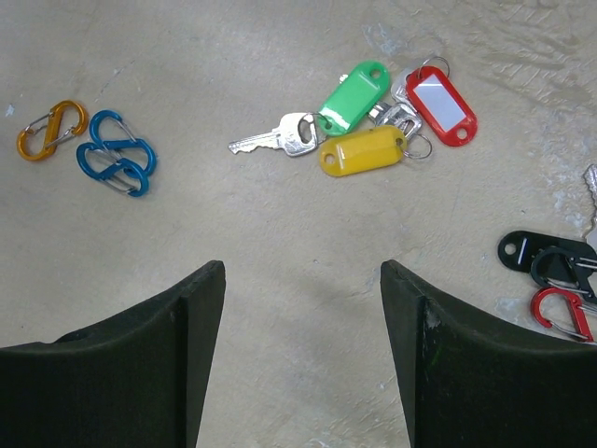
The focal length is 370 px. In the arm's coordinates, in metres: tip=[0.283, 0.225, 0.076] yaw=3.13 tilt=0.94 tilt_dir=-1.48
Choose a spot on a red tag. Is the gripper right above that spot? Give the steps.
Red tag: at (440, 105)
Going straight down, the gripper lands at: (319, 260)
Offset right in the image ≈ 0.068 m
Offset up in the image ≈ 0.085 m
Image right, in the arm's axes = (cos(yaw), sin(yaw)) = (cos(3.13), sin(3.13)) = (-1.000, 0.012)
Image up, in the arm's axes = (-sin(yaw), cos(yaw)) = (-0.012, -1.000)
Move = offset right · image right + offset up · image up = 0.068 · (-1.000, 0.012) + 0.085 · (-0.012, -1.000) = (-0.069, -0.084) m
New position = tip + move = (0.283, 0.225) + (-0.069, -0.084) = (0.214, 0.141) m
Distance to move = √((-0.069)² + (-0.084)²) = 0.109 m
Lined up (within 0.02 m)? 0.109 ≥ 0.02, so no
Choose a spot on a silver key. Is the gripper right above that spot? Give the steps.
Silver key: at (280, 136)
Going straight down, the gripper lands at: (319, 260)
Offset right in the image ≈ -0.022 m
Offset up in the image ≈ 0.072 m
Image right, in the arm's axes = (cos(yaw), sin(yaw)) = (cos(3.13), sin(3.13)) = (-1.000, 0.012)
Image up, in the arm's axes = (-sin(yaw), cos(yaw)) = (-0.012, -1.000)
Move = offset right · image right + offset up · image up = -0.022 · (-1.000, 0.012) + 0.072 · (-0.012, -1.000) = (0.021, -0.072) m
New position = tip + move = (0.283, 0.225) + (0.021, -0.072) = (0.304, 0.153) m
Distance to move = √(0.021² + (-0.072)²) = 0.075 m
Lined up (within 0.02 m)? 0.075 ≥ 0.02, so no
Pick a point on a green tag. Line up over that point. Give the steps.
Green tag: at (353, 97)
Going straight down, the gripper lands at: (319, 260)
Offset right in the image ≈ 0.021 m
Offset up in the image ≈ 0.091 m
Image right, in the arm's axes = (cos(yaw), sin(yaw)) = (cos(3.13), sin(3.13)) = (-1.000, 0.012)
Image up, in the arm's axes = (-sin(yaw), cos(yaw)) = (-0.012, -1.000)
Move = offset right · image right + offset up · image up = 0.021 · (-1.000, 0.012) + 0.091 · (-0.012, -1.000) = (-0.022, -0.091) m
New position = tip + move = (0.283, 0.225) + (-0.022, -0.091) = (0.261, 0.134) m
Distance to move = √((-0.022)² + (-0.091)²) = 0.094 m
Lined up to begin with (within 0.02 m)? 0.094 ≥ 0.02, so no
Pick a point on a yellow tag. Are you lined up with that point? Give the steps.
Yellow tag: at (362, 151)
Going straight down, the gripper lands at: (319, 260)
Offset right in the image ≈ 0.025 m
Offset up in the image ≈ 0.060 m
Image right, in the arm's axes = (cos(yaw), sin(yaw)) = (cos(3.13), sin(3.13)) = (-1.000, 0.012)
Image up, in the arm's axes = (-sin(yaw), cos(yaw)) = (-0.012, -1.000)
Move = offset right · image right + offset up · image up = 0.025 · (-1.000, 0.012) + 0.060 · (-0.012, -1.000) = (-0.026, -0.060) m
New position = tip + move = (0.283, 0.225) + (-0.026, -0.060) = (0.257, 0.165) m
Distance to move = √((-0.026)² + (-0.060)²) = 0.065 m
Lined up (within 0.02 m)? 0.065 ≥ 0.02, so no
